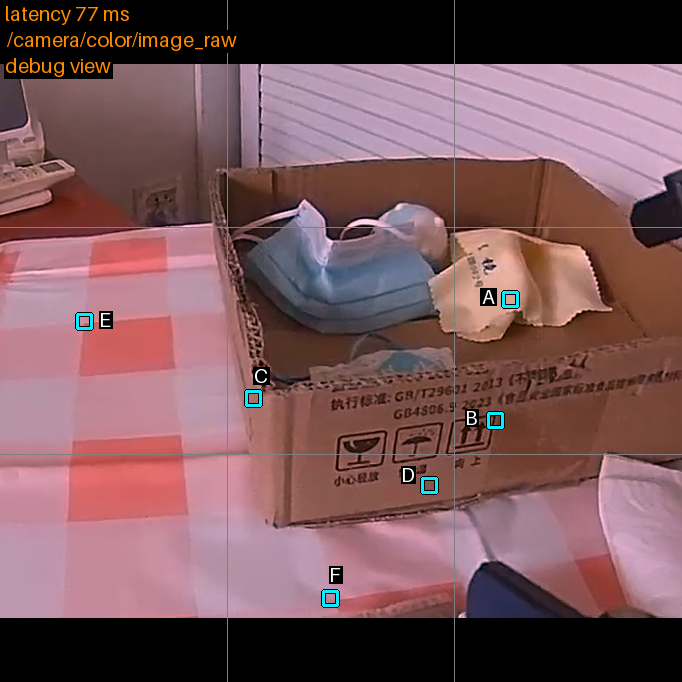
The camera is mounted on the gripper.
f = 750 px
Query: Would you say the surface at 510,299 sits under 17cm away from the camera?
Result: nope
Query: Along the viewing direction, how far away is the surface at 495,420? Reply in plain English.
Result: Estimated at 31.3cm.
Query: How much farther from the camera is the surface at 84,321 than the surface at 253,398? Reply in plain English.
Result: About 14.6cm further away.
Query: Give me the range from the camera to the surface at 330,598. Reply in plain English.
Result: Around 29.4cm.
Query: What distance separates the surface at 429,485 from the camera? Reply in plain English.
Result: Maybe 32.6cm.
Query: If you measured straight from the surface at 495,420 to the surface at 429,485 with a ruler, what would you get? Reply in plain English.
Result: 4.2cm
